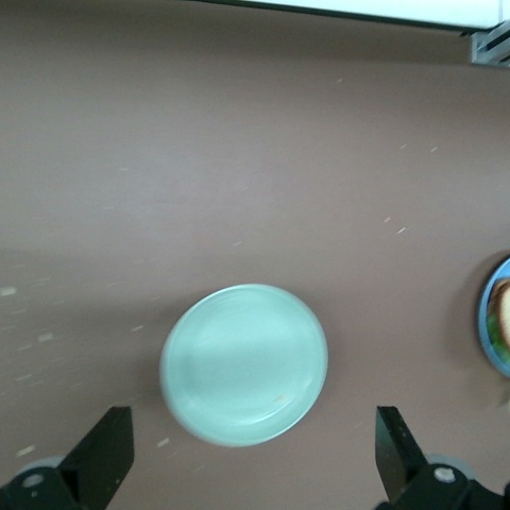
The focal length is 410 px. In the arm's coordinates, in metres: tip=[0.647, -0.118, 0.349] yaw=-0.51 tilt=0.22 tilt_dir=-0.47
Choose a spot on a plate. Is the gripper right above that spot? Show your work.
Plate: at (243, 361)
Going straight down, the gripper lands at: (212, 289)
Error right in the picture ≈ 0.036 m
Error up in the picture ≈ -0.092 m
Picture right, in the arm's axes = (cos(yaw), sin(yaw)) = (cos(-0.51), sin(-0.51)) = (0.873, -0.488)
Picture up, in the arm's axes = (-sin(yaw), cos(yaw)) = (0.488, 0.873)
Move = error right × picture right + error up × picture up = 0.036 × (0.873, -0.488) + (-0.092) × (0.488, 0.873) = (-0.013, -0.098) m
Goal = tip + move = (0.647, -0.118) + (-0.013, -0.098) = (0.634, -0.216) m
Length of the move = √((-0.013)² + (-0.098)²) = 0.099 m
Lined up (within 0.02 m)? 0.099 ≥ 0.02, so no
